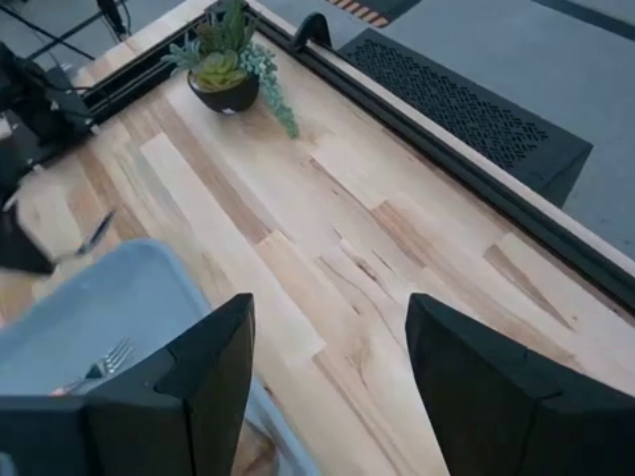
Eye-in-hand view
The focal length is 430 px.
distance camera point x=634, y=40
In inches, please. 65.5
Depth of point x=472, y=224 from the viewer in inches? 18.4
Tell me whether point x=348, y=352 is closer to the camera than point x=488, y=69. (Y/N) Y
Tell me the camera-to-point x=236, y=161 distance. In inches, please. 22.9
